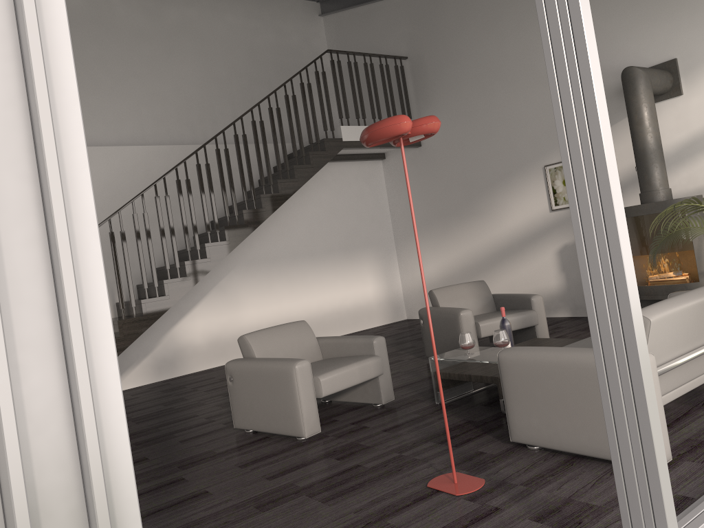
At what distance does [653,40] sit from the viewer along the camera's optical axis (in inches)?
254

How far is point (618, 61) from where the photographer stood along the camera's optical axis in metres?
6.79

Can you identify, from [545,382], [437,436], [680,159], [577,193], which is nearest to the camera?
[577,193]

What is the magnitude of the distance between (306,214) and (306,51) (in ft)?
10.9

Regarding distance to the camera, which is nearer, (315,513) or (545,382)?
(315,513)

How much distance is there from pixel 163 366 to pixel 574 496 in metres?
6.08

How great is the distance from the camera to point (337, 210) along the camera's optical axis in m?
9.55

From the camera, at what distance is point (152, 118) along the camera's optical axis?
9.00 metres

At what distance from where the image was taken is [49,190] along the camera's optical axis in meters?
0.88

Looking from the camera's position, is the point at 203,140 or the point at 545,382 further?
the point at 203,140

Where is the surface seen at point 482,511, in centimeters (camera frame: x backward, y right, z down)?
(-262, 56, 117)

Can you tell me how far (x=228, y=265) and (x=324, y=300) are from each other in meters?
1.64

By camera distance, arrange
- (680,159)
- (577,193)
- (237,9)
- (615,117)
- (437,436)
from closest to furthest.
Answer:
(577,193) < (437,436) < (680,159) < (615,117) < (237,9)

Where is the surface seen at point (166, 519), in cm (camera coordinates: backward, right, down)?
(-310, -94, 142)

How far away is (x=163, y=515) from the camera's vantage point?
3.15 metres

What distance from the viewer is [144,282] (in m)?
6.69

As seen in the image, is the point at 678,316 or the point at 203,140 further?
the point at 203,140

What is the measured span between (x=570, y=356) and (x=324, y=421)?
2.12 meters

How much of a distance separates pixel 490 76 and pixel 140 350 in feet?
18.9

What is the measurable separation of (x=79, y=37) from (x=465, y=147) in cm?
564

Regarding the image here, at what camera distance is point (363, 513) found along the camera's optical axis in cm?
279

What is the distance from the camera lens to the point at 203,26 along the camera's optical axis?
380 inches

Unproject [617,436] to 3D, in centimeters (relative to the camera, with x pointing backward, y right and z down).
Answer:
(-192, 84, 62)
